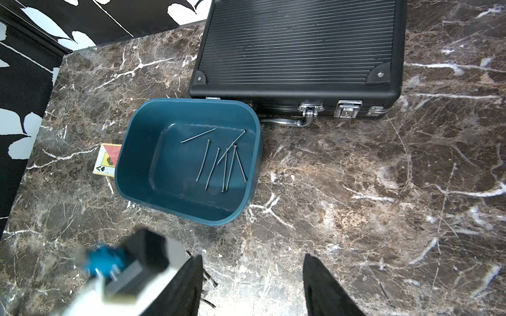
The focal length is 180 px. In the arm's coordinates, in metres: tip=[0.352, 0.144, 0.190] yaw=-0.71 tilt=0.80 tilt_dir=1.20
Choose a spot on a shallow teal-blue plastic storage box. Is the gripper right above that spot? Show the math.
Shallow teal-blue plastic storage box: pixel (159, 163)
Going straight down, the gripper lands at: (291, 234)
Gap right in the image: about -0.253 m
Gap up in the image: about 0.115 m
Image right, in the arm's axes = (cos(yaw), sin(yaw)) = (cos(-0.71), sin(-0.71)) = (0.758, -0.652)
Image up, in the arm's axes = (-sin(yaw), cos(yaw)) = (0.652, 0.758)
Move = gap right * image right + gap up * image up = -0.253 * (0.758, -0.652) + 0.115 * (0.652, 0.758) = (-0.117, 0.252) m
Target = tip + move = (0.352, 0.144) + (-0.117, 0.252) = (0.235, 0.396) m
Length of the move = sqrt((-0.117)^2 + 0.252^2) = 0.278 m
Lined up (within 0.02 m)? 0.278 >= 0.02, so no
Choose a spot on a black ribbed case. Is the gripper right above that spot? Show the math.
Black ribbed case: pixel (285, 53)
Going straight down, the gripper lands at: (291, 234)
Gap right in the image: about 0.012 m (as if seen from straight overhead; perspective puts the point's pixel left of the landing spot)
Gap up in the image: about 0.231 m
Image right, in the arm's axes = (cos(yaw), sin(yaw)) = (cos(-0.71), sin(-0.71)) = (0.758, -0.652)
Image up, in the arm's axes = (-sin(yaw), cos(yaw)) = (0.652, 0.758)
Move = gap right * image right + gap up * image up = 0.012 * (0.758, -0.652) + 0.231 * (0.652, 0.758) = (0.160, 0.167) m
Target = tip + move = (0.352, 0.144) + (0.160, 0.167) = (0.512, 0.311) m
Length of the move = sqrt(0.160^2 + 0.167^2) = 0.231 m
Lined up (within 0.02 m)? 0.231 >= 0.02, so no
